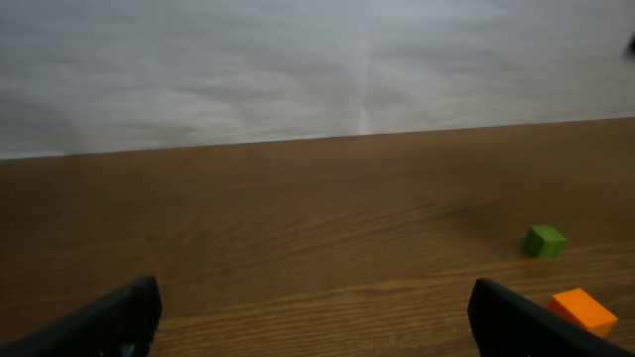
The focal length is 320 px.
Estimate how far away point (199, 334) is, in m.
0.28
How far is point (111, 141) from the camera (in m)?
0.58
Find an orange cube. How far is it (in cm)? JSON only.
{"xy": [573, 305], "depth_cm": 22.4}
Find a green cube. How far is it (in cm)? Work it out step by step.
Location: (546, 241)
Edge pixels: (545, 225), (545, 257)
Span in pixels = 257 - 225 = 32 px
Physical span ≈ 3.6 cm
Distance from the camera = focal length × physical span / span in pixels = 320 × 3.6 / 32 = 36.0 cm
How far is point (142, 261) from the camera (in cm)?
35.1
